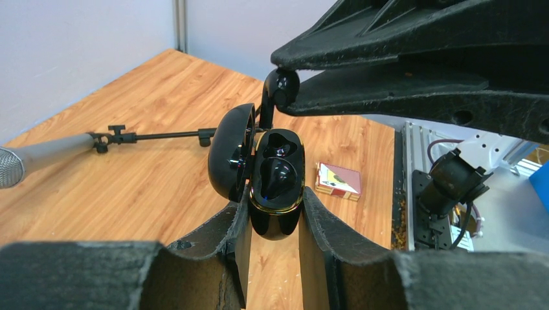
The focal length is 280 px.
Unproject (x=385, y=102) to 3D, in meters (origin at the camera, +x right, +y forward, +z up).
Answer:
(0.045, 0.118, 0.023)

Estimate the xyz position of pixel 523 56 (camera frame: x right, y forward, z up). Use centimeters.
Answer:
(9.9, 11.2, 4.1)

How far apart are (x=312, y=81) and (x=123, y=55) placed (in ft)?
2.35

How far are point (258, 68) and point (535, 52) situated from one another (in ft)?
2.62

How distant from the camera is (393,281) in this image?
40 millimetres

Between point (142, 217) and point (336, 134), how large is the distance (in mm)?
476

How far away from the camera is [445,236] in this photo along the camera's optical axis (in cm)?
53.4

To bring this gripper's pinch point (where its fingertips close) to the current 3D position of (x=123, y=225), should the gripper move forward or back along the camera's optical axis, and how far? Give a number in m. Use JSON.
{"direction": "forward", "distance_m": 0.283}

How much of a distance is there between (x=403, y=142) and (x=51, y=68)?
32.35 inches

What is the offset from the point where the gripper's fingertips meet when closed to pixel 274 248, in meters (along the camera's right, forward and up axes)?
(-0.006, 0.307, -0.131)

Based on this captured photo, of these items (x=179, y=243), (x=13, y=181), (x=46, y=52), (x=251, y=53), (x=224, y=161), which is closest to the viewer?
(x=179, y=243)

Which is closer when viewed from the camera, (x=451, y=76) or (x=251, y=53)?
(x=451, y=76)

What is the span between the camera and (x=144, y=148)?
21.56 inches

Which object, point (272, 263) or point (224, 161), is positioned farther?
point (272, 263)

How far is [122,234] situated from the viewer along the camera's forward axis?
422 millimetres

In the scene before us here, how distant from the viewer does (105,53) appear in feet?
2.07

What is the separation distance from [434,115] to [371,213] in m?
0.46

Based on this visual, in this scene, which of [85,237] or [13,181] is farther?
[85,237]

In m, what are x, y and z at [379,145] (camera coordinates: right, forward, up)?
(0.253, 0.710, 0.030)

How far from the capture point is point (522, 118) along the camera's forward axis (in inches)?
4.55

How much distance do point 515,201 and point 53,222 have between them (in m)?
0.94

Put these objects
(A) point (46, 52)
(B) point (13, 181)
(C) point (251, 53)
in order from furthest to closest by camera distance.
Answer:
1. (C) point (251, 53)
2. (A) point (46, 52)
3. (B) point (13, 181)

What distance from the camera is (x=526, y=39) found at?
9.8cm

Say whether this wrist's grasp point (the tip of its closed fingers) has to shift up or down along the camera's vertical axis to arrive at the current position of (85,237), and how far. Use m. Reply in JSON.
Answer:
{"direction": "down", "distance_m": 0.100}

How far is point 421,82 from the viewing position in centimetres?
11.9

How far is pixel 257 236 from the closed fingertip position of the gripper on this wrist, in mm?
338

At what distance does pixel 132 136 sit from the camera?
515 mm
